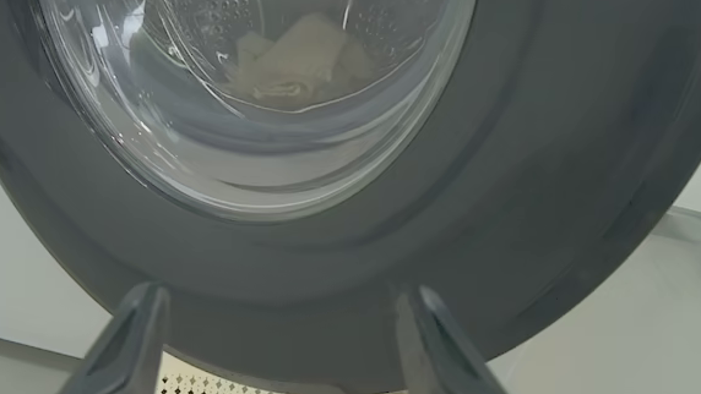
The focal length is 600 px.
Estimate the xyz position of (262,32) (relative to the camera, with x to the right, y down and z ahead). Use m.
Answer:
(-0.064, -0.121, 0.438)

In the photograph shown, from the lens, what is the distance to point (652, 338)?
36.21 inches

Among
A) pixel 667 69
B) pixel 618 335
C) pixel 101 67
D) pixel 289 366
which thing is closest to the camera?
pixel 667 69

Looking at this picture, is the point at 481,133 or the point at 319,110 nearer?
the point at 481,133

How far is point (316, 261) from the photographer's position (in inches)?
12.46

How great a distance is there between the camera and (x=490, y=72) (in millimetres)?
242

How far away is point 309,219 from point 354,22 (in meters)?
0.168

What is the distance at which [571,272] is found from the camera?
241 mm

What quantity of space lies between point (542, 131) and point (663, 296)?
92.8 centimetres

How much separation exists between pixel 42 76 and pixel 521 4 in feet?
1.073

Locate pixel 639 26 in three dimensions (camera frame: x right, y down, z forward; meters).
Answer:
(0.094, -0.056, 0.207)

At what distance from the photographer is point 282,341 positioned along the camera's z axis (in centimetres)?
32.9

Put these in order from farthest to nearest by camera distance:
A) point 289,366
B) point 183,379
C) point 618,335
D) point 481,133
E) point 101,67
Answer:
1. point 618,335
2. point 183,379
3. point 101,67
4. point 289,366
5. point 481,133

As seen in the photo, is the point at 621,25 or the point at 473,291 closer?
the point at 621,25

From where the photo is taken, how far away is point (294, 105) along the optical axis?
452 millimetres

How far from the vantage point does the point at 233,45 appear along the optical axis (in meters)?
0.444

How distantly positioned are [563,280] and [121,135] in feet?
1.032

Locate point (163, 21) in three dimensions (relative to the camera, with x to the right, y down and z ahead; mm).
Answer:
(-137, -130, 433)

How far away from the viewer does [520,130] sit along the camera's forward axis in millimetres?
241

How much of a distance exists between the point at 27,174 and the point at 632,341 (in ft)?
2.750

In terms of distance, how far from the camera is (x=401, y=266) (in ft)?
0.938

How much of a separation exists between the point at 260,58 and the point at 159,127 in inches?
3.62
